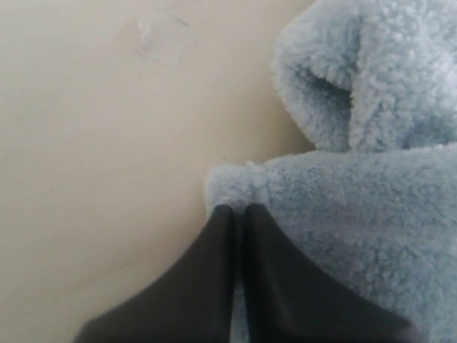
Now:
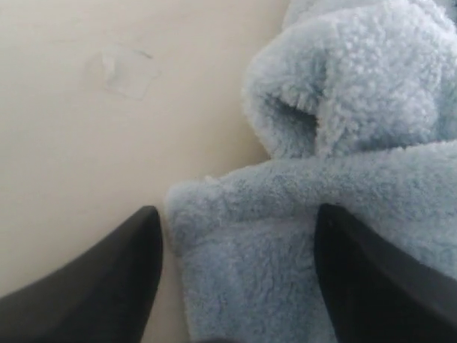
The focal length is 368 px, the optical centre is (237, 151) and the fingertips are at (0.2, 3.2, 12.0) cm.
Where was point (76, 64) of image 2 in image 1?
[113, 28]
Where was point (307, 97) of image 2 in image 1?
[337, 68]
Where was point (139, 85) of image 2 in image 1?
[171, 53]
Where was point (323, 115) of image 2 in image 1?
[356, 91]
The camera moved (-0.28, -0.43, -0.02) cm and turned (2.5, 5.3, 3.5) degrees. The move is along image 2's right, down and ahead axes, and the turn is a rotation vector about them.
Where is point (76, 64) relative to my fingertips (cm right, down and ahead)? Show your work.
In image 1: (113, 28)
Lens distortion: small, but the shift is too small to rely on once the turn is undone
Depth ≈ 13.5 cm
Right of the camera = (x - centre x) × depth / focal length = (76 - 237) × 13.5 / 368 = -5.9 cm
Down from the camera = (y - centre y) × depth / focal length = (64 - 151) × 13.5 / 368 = -3.2 cm
Offset = (right, down, depth) - fingertips = (-5.9, -3.2, 13.5) - (0.2, 3.2, 12.0) = (-6.1, -6.4, 1.5) cm
Would closing now pinch that exact spot? no
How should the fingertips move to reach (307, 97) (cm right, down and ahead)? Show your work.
In image 1: (337, 68)
Lens distortion: small, but the shift is too small to rely on once the turn is undone
Depth ≈ 10.3 cm
Right of the camera = (x - centre x) × depth / focal length = (307 - 237) × 10.3 / 368 = 2.0 cm
Down from the camera = (y - centre y) × depth / focal length = (97 - 151) × 10.3 / 368 = -1.5 cm
Offset = (right, down, depth) - fingertips = (2.0, -1.5, 10.3) - (0.2, 3.2, 12.0) = (1.8, -4.7, -1.7) cm
Would closing now pinch that exact spot? no
